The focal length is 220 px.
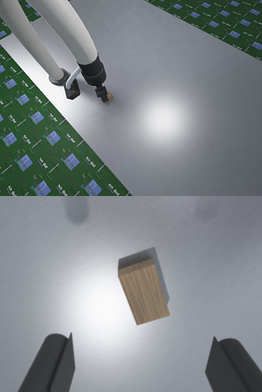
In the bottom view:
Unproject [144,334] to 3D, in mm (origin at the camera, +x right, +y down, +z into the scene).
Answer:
(13, 39, 221)

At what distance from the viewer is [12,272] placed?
0.601ft

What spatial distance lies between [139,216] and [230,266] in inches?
3.51

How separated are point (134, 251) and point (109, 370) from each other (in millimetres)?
134

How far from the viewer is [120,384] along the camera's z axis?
0.25 m

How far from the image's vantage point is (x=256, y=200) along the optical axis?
0.17 m

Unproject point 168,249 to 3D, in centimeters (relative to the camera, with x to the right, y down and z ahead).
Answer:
(3.1, -3.6, 18.5)

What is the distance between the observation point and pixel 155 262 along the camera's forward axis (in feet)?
0.62

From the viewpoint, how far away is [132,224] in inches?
6.81

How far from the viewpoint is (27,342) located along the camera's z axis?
21.7 centimetres

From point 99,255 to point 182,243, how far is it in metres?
0.07

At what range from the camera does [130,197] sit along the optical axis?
0.17 meters

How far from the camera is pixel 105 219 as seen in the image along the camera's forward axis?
0.558ft

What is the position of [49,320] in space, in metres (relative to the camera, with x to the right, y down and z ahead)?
(-0.078, 0.025, 0.207)

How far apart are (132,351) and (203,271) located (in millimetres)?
106

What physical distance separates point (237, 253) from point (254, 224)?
0.03 metres

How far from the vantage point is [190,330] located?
0.22 meters
